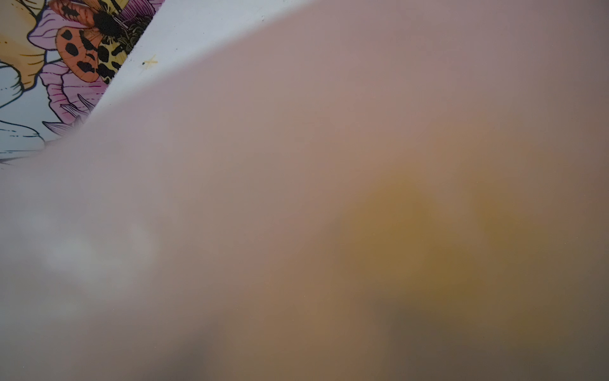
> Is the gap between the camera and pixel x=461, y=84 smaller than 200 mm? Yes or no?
yes
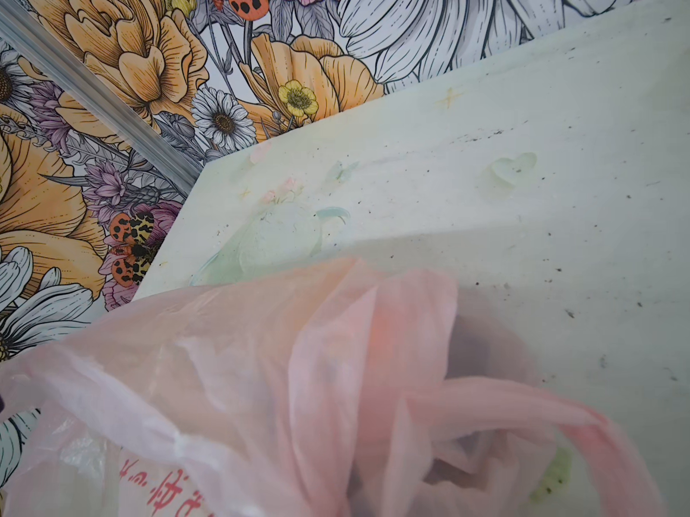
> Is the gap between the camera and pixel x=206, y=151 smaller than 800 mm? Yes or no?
yes
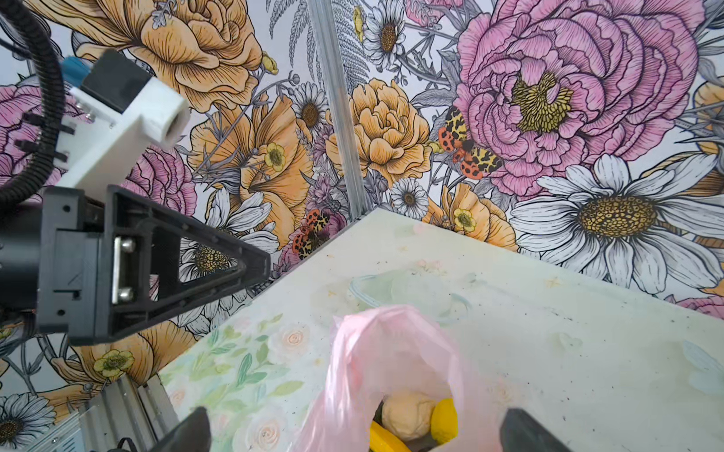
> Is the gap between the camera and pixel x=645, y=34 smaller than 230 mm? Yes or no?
no
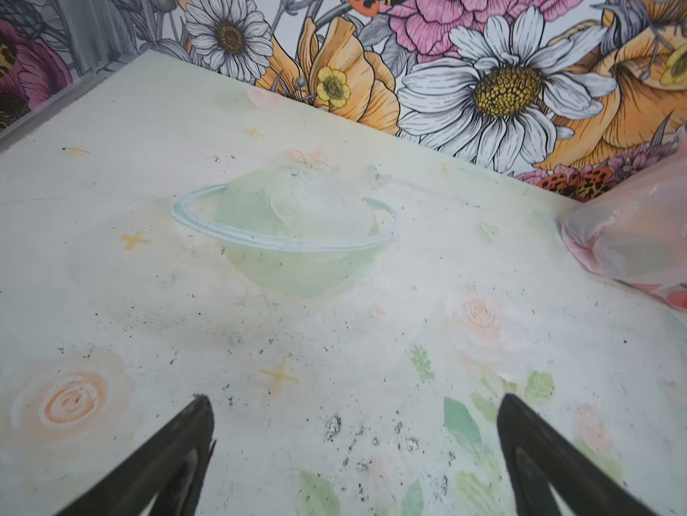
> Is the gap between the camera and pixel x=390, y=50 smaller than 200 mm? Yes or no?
no
